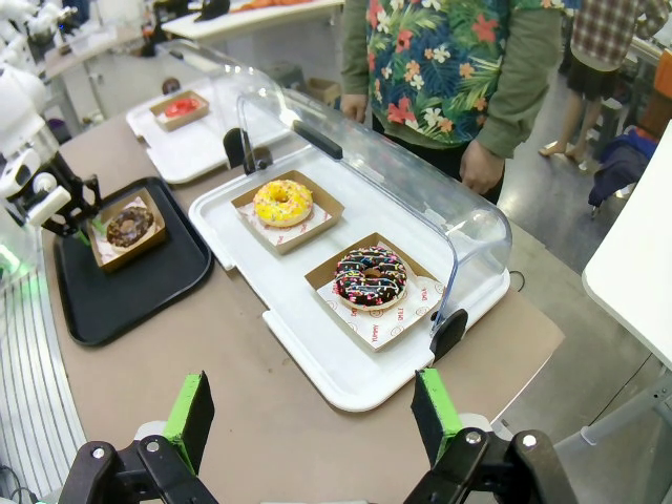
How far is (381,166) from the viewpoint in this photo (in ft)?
1.27

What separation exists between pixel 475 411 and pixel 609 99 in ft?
6.72

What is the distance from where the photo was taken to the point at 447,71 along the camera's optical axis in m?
0.61

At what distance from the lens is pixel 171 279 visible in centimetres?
53.2

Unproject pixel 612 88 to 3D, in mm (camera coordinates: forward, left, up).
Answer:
(1422, -1396, 864)

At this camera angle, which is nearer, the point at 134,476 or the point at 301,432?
the point at 134,476

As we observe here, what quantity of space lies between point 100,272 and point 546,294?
143.8 cm

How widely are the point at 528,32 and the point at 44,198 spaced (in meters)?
0.80

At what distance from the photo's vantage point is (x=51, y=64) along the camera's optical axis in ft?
6.57

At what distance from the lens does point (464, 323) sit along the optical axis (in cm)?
41.2

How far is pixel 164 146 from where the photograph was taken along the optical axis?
30.03 inches

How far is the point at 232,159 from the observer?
0.67 meters

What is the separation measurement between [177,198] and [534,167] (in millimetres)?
1925

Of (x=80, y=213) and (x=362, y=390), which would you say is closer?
(x=362, y=390)

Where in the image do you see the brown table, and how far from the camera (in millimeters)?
[274,421], 399 millimeters

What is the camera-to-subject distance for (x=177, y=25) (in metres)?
1.63

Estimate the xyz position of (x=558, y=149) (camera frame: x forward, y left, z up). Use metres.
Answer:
(1.929, -1.312, 0.651)
